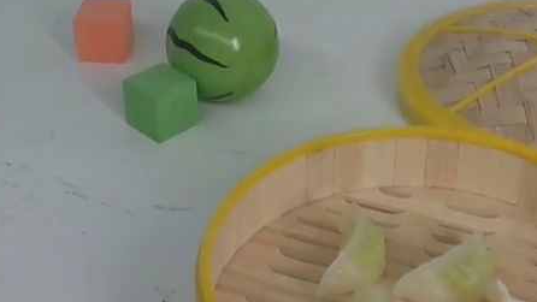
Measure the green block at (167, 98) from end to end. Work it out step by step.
Actual size ≈ 5.3 cm
Edges: (125, 118), (195, 86)
Apparent size = √((195 - 125)² + (118 - 86)²) = 77 px
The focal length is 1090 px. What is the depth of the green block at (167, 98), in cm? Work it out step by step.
Depth = focal length × actual size / apparent size = 1090 × 5.3 / 77 = 75.0 cm
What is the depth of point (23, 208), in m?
0.658
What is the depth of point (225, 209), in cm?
55.0
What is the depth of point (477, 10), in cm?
81.9
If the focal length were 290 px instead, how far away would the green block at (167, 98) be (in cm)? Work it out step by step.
Depth = focal length × actual size / apparent size = 290 × 5.3 / 77 = 20.0 cm
